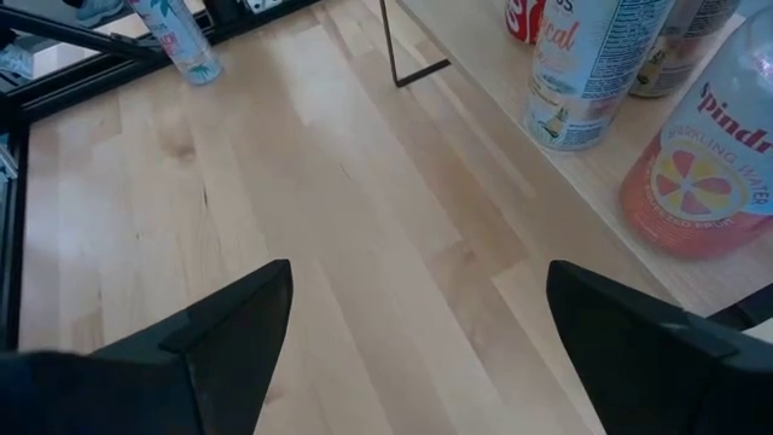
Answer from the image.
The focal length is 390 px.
What side-to-side motion aligns the claw with the red can? In cm, please.
9.6 centimeters right
gripper cam: up or down to line up with the red can?
up
The red can — how far ahead of the fingertips along the approach axis? In cm, please.
22.8 centimeters
